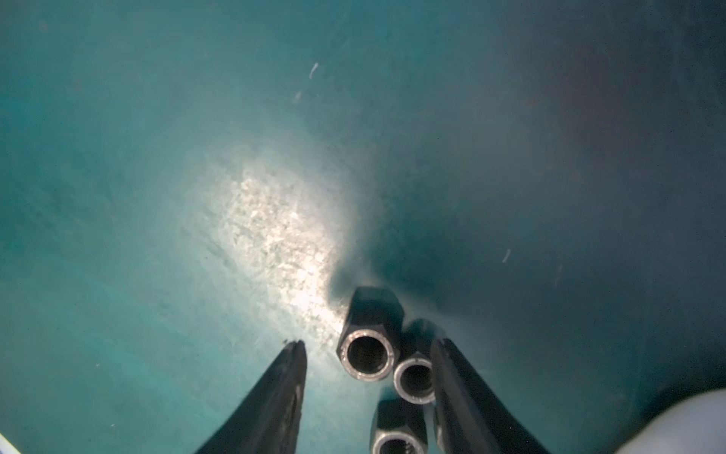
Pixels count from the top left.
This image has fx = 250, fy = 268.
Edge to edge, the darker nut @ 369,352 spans 2.3 cm.
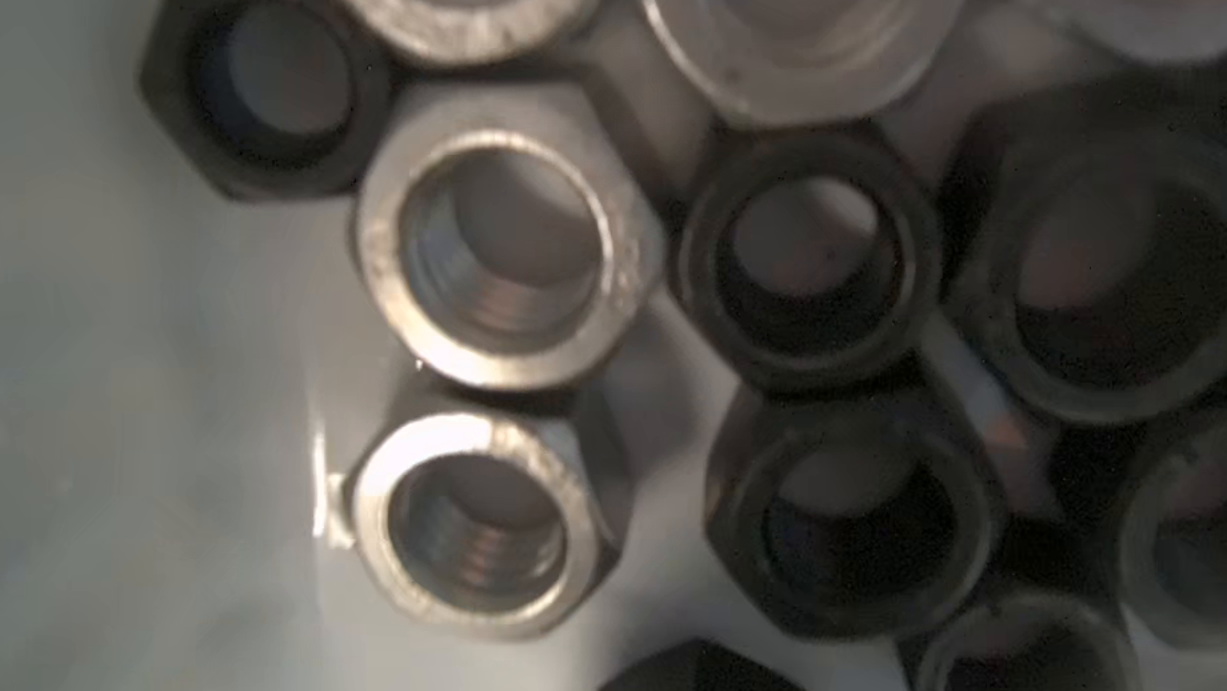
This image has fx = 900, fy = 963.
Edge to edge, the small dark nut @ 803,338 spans 2.2 cm.
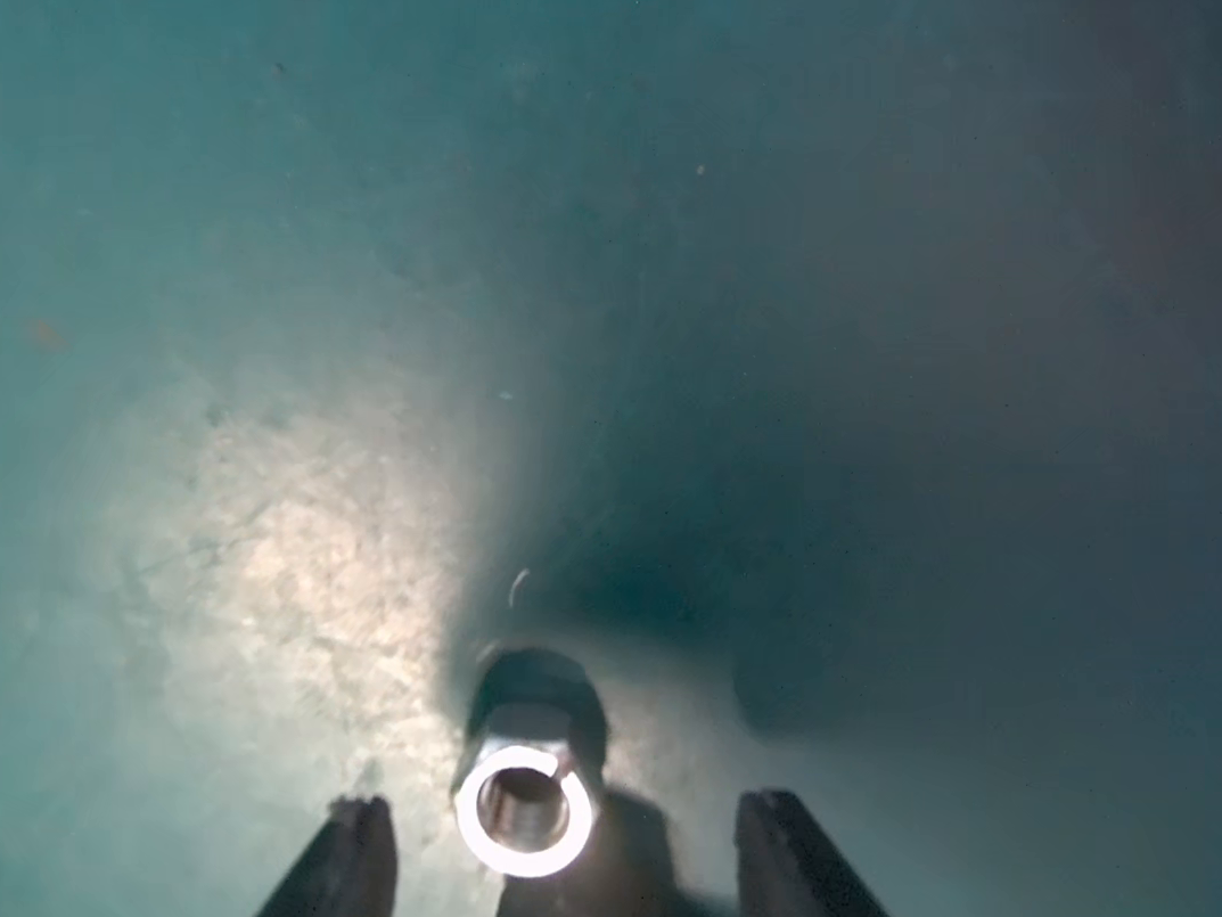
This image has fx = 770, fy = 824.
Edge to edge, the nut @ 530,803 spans 1.9 cm.
